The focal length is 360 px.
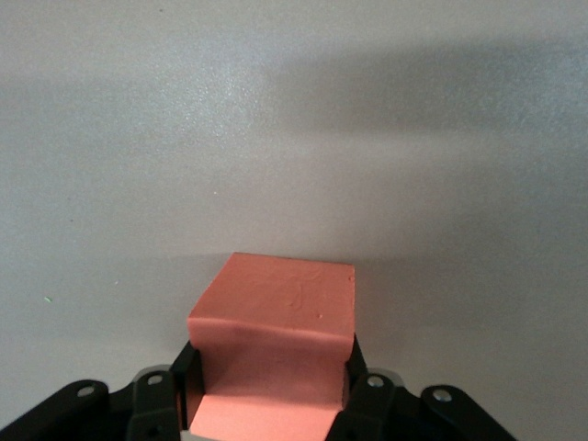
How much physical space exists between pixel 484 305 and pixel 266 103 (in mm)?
145

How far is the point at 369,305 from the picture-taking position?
7.29 inches

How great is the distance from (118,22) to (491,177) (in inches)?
7.01

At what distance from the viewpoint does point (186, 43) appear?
0.507 ft

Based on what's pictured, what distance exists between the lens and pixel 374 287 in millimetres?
182

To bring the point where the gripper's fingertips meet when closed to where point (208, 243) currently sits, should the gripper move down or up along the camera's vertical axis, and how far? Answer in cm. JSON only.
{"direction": "up", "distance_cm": 5.2}

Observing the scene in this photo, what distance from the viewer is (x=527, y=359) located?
0.185 meters

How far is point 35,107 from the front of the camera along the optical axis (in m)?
0.172

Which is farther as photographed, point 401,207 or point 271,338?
point 401,207

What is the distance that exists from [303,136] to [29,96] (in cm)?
13.4

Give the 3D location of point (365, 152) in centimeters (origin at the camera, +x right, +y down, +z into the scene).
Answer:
(3.1, -3.2, 16.1)

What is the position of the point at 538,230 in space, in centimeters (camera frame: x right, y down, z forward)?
(11.1, 0.3, 16.2)

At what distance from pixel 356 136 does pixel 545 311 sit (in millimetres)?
128

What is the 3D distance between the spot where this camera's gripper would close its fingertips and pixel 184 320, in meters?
0.067

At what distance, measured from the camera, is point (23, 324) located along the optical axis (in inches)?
8.60

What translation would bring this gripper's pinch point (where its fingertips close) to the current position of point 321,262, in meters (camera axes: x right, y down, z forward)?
(0.022, -0.043, 0.014)

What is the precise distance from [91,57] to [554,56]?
19.7cm

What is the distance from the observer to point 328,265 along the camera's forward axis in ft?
0.581

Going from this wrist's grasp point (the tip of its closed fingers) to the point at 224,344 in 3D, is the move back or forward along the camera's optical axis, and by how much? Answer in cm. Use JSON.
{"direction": "back", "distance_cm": 3.3}

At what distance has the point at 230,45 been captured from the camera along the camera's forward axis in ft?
0.501

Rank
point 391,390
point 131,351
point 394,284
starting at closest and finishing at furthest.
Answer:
1. point 391,390
2. point 394,284
3. point 131,351

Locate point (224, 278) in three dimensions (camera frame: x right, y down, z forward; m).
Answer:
(-0.032, 0.024, 0.156)

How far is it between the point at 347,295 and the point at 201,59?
0.397ft

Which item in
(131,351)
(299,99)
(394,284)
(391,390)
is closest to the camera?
(391,390)

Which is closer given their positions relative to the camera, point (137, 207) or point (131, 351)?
point (137, 207)

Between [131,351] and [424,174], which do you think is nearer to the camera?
[424,174]

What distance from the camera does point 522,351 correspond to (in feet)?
0.602
